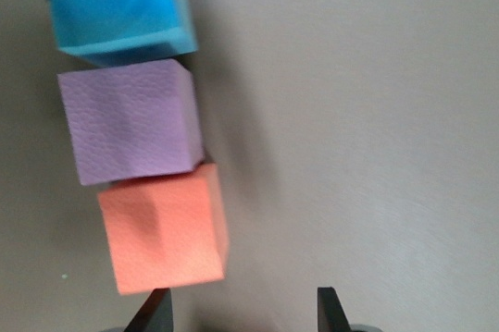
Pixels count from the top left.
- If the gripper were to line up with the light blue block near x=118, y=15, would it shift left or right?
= left
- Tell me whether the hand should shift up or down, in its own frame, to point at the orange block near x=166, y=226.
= up
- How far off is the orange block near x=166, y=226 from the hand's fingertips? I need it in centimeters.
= 6.2
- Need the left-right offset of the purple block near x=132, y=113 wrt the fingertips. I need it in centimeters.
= left 6.0
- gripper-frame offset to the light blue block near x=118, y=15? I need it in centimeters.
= left 6.3; up 13.4; forward 2.9
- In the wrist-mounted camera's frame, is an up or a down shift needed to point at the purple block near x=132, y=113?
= up
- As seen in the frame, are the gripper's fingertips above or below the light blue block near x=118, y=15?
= below
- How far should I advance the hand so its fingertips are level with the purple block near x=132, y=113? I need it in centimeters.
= 3.4
